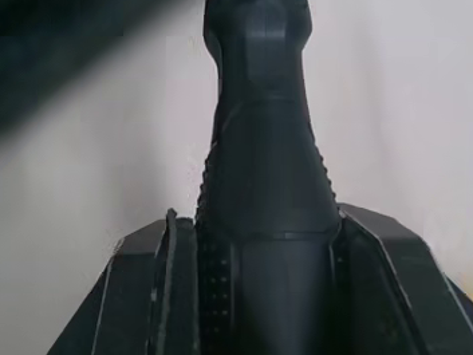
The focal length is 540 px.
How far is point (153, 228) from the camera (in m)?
0.083
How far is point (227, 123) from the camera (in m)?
0.090
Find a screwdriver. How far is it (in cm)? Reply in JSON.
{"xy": [269, 272], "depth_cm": 7.6}
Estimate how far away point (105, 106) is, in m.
0.204
